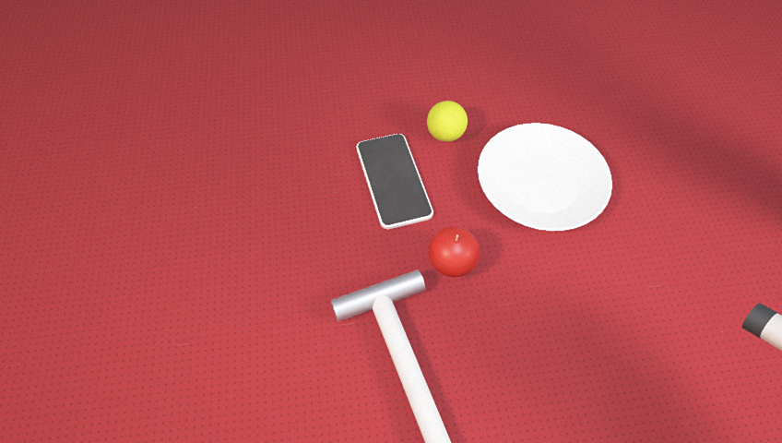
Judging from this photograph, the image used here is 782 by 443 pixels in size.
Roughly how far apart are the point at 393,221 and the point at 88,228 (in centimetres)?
39.6

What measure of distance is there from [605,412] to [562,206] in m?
0.265

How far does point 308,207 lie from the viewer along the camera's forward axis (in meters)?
0.749

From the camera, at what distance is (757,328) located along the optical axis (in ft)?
1.766

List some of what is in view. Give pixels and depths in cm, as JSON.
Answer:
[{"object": "hammer", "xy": [397, 344], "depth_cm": 62.4}, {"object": "phone", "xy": [394, 181], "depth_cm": 76.1}]

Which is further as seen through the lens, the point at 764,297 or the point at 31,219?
the point at 31,219

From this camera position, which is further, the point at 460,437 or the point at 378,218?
the point at 378,218

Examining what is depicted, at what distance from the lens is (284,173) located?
77.8 cm

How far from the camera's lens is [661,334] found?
0.658 meters

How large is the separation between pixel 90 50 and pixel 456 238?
68.1 centimetres

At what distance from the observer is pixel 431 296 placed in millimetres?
682

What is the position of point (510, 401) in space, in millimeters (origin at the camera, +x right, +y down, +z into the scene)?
(131, 198, 616)

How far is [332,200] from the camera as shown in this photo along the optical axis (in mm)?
754

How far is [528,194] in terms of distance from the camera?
0.756 meters

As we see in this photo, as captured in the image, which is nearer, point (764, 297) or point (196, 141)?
point (764, 297)

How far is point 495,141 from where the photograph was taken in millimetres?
781

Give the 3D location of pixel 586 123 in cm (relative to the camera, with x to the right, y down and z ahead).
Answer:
(28.8, -14.5, 82.8)

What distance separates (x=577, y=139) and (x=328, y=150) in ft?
1.147
